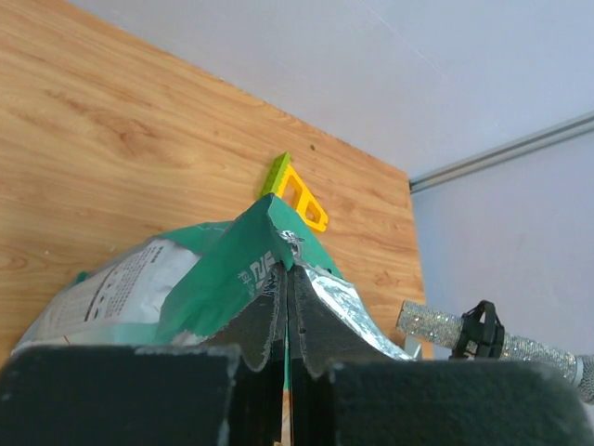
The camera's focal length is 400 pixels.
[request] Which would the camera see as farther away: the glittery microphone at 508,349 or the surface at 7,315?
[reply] The glittery microphone at 508,349
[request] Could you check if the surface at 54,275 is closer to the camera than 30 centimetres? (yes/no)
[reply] No
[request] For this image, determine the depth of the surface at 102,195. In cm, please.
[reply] 44.4 centimetres
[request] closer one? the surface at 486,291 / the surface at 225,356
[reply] The surface at 225,356
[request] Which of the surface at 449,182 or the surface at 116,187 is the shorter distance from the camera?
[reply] The surface at 116,187
